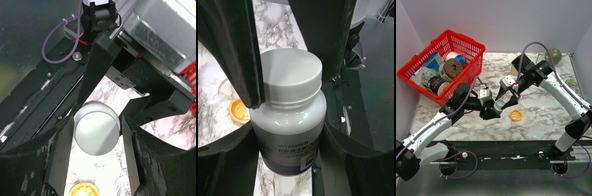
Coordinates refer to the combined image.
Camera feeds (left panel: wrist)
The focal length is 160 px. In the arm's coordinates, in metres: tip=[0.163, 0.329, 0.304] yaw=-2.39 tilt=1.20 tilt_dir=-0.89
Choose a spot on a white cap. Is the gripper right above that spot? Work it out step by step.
White cap: at (96, 132)
Going straight down, the gripper lands at: (97, 119)
Gap right in the picture ≈ -0.001 m
Gap up in the picture ≈ -0.013 m
Picture right, in the arm's axes = (cos(yaw), sin(yaw)) = (cos(-2.39), sin(-2.39)) = (-0.731, -0.683)
Picture up, in the arm's axes = (-sin(yaw), cos(yaw)) = (0.683, -0.731)
Move = gap right × picture right + gap up × picture up = -0.001 × (-0.731, -0.683) + (-0.013) × (0.683, -0.731) = (-0.008, 0.010) m
Goal = tip + move = (0.163, 0.329) + (-0.008, 0.010) = (0.155, 0.339) m
Length of the move = √((-0.008)² + 0.010²) = 0.013 m
Lined up (within 0.02 m)? 0.013 < 0.02, so yes
